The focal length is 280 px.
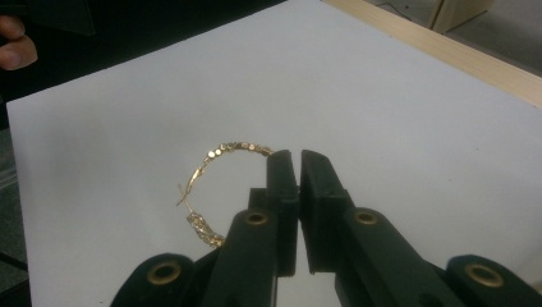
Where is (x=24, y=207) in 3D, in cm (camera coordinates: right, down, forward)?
(-23.2, 5.1, 26.0)

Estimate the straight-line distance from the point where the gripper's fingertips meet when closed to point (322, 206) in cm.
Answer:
4.1

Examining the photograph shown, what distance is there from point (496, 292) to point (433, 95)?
336 mm

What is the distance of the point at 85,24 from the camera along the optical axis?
0.185 meters

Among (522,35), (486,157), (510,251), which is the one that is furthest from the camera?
(522,35)

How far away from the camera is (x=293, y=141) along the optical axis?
299mm

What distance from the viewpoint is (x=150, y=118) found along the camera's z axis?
1.087 ft

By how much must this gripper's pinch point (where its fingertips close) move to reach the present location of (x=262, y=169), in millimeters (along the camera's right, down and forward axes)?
(-17, 10, 165)

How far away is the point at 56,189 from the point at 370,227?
0.312 metres

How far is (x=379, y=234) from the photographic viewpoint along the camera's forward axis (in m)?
0.062

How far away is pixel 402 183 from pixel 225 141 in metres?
0.182

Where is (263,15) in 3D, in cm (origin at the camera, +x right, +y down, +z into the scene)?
(-1.1, -23.4, 47.3)

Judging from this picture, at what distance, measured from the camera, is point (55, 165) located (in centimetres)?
29.0

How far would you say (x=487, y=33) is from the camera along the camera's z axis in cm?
161.2

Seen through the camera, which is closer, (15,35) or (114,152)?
(15,35)

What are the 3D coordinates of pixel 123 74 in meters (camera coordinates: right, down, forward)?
(-0.207, -0.110, 0.388)

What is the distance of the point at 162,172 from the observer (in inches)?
11.05

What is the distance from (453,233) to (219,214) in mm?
198

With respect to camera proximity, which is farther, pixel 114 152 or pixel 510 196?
pixel 114 152

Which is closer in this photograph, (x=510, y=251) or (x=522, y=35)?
(x=510, y=251)

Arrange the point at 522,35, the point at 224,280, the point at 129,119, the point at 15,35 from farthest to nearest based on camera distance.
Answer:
the point at 522,35 > the point at 129,119 > the point at 15,35 > the point at 224,280

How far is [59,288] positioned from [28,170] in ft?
0.467

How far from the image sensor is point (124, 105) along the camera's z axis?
347mm

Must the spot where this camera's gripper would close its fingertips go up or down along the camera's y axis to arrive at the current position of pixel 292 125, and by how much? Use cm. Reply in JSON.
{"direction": "up", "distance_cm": 3.7}

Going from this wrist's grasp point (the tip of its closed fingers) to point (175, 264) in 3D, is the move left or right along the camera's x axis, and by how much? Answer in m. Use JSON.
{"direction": "left", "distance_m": 0.028}

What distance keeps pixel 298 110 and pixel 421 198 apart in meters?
0.158

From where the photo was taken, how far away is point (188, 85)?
368mm
